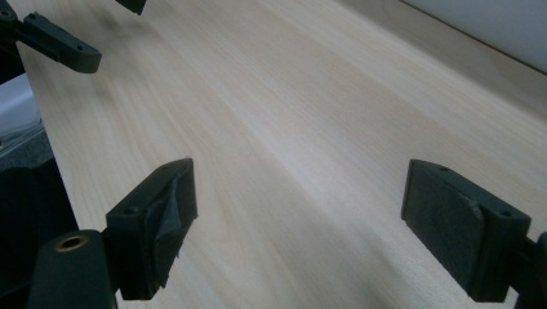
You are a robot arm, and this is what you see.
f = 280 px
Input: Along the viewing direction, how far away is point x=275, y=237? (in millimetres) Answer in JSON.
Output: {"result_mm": 138}
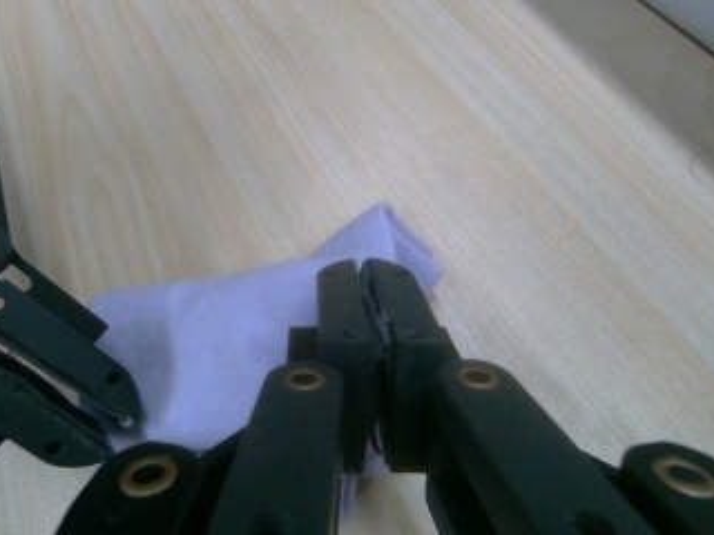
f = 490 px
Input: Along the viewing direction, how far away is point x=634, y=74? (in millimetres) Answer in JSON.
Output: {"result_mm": 164}
